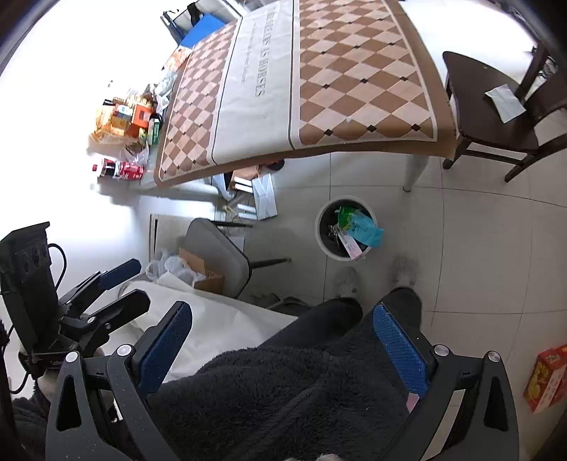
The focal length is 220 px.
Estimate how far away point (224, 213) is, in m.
1.41
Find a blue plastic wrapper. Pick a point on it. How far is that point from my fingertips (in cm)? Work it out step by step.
Where the fingertips would meet: pixel (285, 299), depth ≈ 12.9 cm
Blue plastic wrapper: pixel (363, 229), depth ≈ 80.0 cm
Ahead = object depth − fingertip depth = 80.0 − 12.9 = 67.1 cm
Right of the fingertips ≈ 30.5 cm
Down from the fingertips ≈ -7.2 cm
Distance = √(ahead² + right² + down²) = √(67.1² + 30.5² + (-7.2)²) = 74.1 cm
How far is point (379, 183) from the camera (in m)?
1.01
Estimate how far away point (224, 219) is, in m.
1.41
